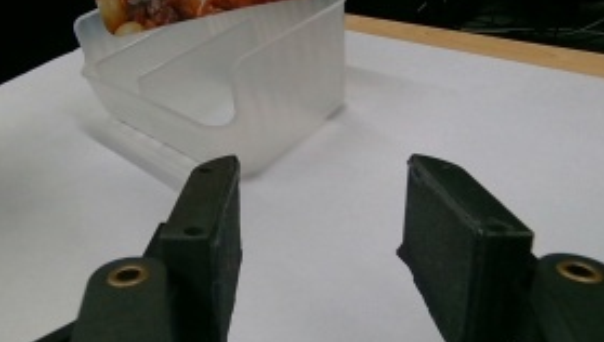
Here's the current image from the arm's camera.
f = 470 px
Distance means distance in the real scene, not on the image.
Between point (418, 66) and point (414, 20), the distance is 138 centimetres.
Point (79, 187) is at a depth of 37 centimetres.
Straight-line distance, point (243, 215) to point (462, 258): 24 centimetres.
